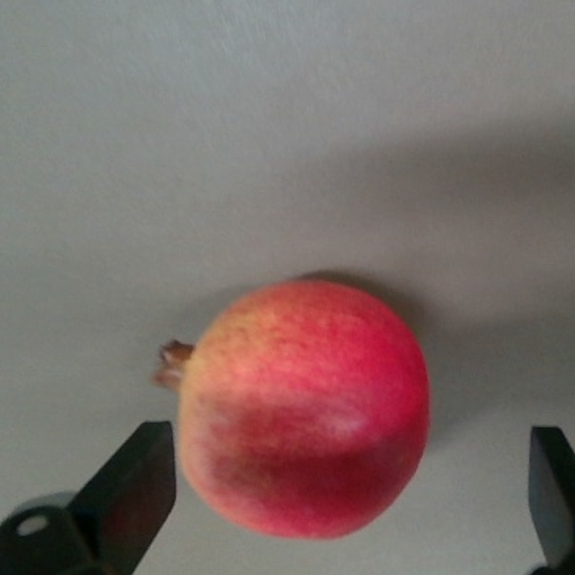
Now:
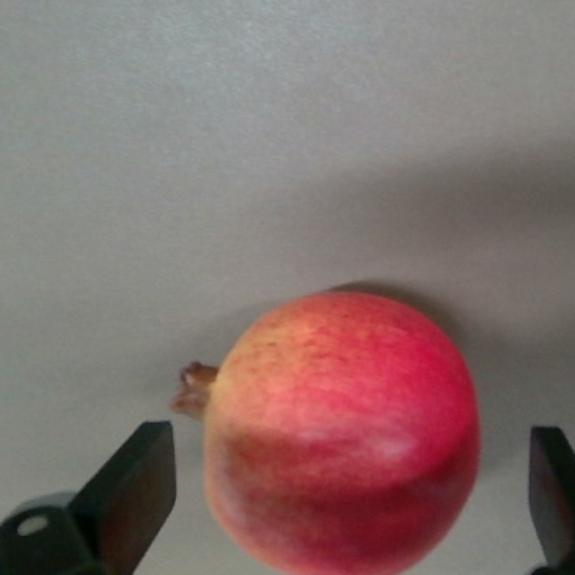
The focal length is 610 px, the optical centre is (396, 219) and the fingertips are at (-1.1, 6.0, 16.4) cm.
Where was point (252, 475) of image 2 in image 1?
[219, 444]
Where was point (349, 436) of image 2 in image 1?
[305, 413]
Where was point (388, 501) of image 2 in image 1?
[340, 470]
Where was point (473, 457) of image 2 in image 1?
[422, 433]
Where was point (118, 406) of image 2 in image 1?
[104, 377]
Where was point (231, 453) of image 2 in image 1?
[202, 425]
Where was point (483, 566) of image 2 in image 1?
[435, 528]
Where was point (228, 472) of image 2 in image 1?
[199, 441]
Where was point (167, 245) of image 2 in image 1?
[151, 230]
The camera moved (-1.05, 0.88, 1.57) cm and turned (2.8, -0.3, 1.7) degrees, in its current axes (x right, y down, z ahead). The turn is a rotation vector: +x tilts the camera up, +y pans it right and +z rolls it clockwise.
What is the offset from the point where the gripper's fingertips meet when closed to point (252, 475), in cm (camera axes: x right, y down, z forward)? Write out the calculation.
Same point in image 1: (219, 444)
Lens distortion: small
With the camera's turn undone = (219, 444) rotated by (-2.8, 0.3, -1.7) degrees = (226, 483)
Parallax in x = 226 - 252 = -26 px
Pixels from centre = 226 - 396 = -170 px
Depth = (focal length * move right - pixels from centre * move ahead) / parallax = (610 * (-1.05) - (-170) * 1.57) / (-26) = (-640.5 - (-266.9)) / (-26) = -373.6 / (-26) = 14.4 cm
Right of the camera = (x - centre x) * depth / focal length = (252 - 396) * 14.4 / 610 = -3.4 cm
Down from the camera = (y - centre y) * depth / focal length = (475 - 219) * 14.4 / 610 = 6.0 cm
Offset = (right, down, depth) - fingertips = (-3.4, 6.0, 14.4) - (-1.1, 6.0, 16.4) = (-2.3, 0.0, -2.0) cm
If I closed now, would that point be between the fingertips? maybe
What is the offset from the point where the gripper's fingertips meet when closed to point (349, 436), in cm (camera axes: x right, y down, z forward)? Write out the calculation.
Same point in image 1: (305, 413)
Lens distortion: small
With the camera's turn undone = (305, 413) rotated by (-2.8, 0.3, -1.7) degrees = (313, 449)
Parallax in x = 313 - 349 = -36 px
Pixels from centre = 313 - 396 = -83 px
Depth = (focal length * move right - pixels from centre * move ahead) / parallax = (610 * (-1.05) - (-83) * 1.57) / (-36) = (-640.5 - (-130.31)) / (-36) = -510.19 / (-36) = 14.2 cm
Right of the camera = (x - centre x) * depth / focal length = (349 - 396) * 14.2 / 610 = -1.1 cm
Down from the camera = (y - centre y) * depth / focal length = (436 - 219) * 14.2 / 610 = 5.1 cm
Offset = (right, down, depth) - fingertips = (-1.1, 5.1, 14.2) - (-1.1, 6.0, 16.4) = (0.0, -0.9, -2.2) cm
If I closed now, would that point be between the fingertips? maybe
